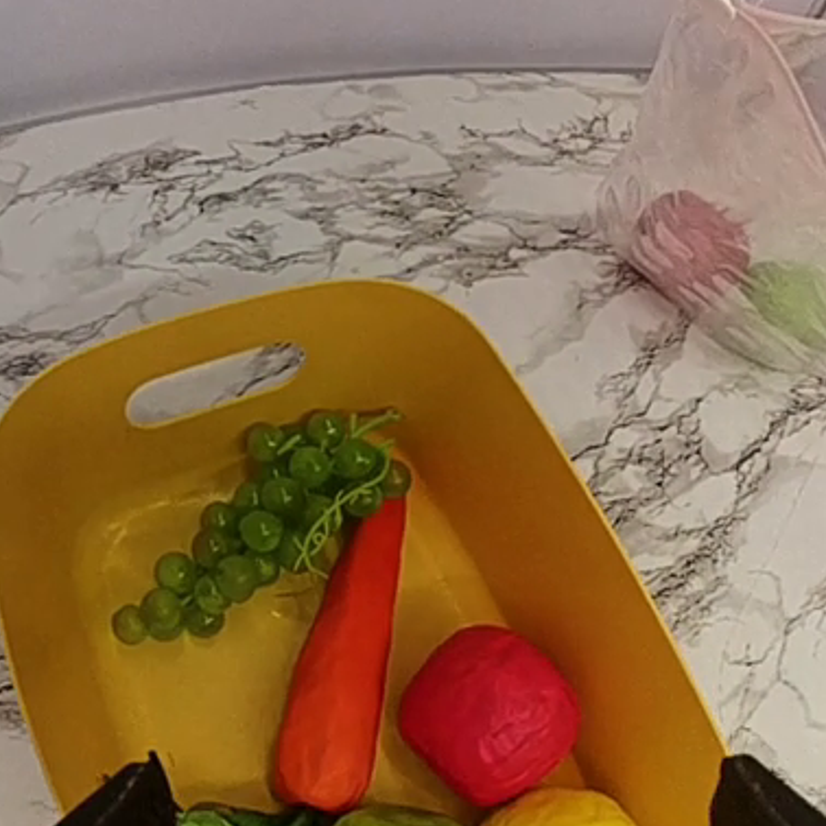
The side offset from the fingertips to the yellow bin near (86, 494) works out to 15.8 centimetres to the left.
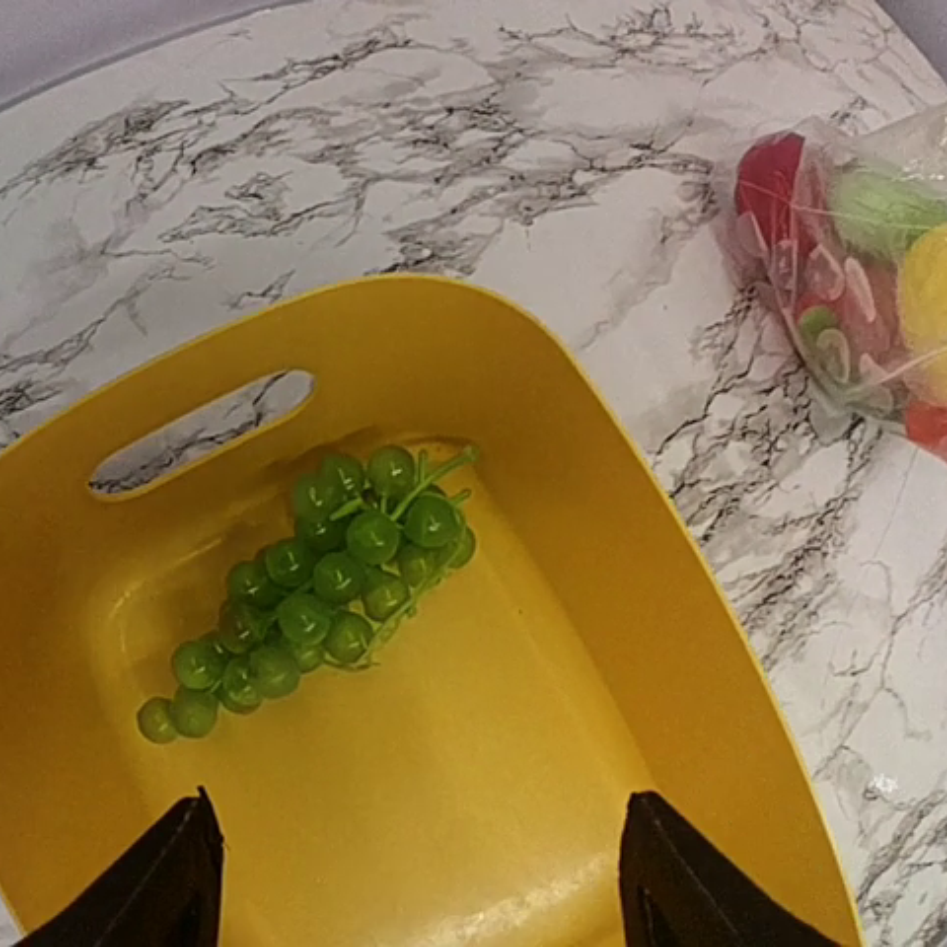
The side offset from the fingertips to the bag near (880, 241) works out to 20.8 centimetres to the right.
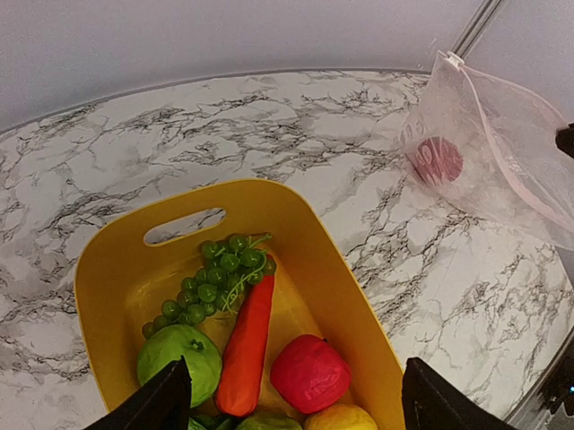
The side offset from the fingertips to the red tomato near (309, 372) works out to 1.4 centimetres to the right.
